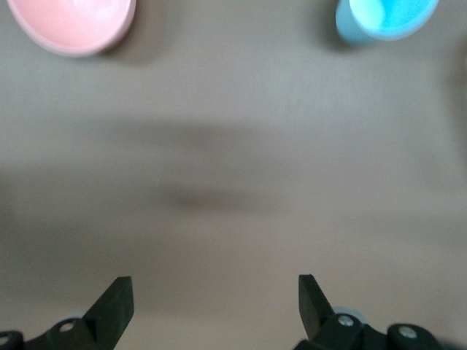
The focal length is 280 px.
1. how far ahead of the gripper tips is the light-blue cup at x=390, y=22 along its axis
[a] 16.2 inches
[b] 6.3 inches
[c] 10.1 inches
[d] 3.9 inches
[b]
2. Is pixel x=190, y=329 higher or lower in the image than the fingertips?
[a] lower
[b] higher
[a]
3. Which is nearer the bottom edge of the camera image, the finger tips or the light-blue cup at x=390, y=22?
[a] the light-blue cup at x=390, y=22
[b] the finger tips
[b]
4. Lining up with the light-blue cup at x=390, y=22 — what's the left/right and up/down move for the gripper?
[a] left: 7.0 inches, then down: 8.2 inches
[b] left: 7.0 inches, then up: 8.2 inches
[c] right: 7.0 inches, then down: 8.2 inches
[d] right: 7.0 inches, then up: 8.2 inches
[d]
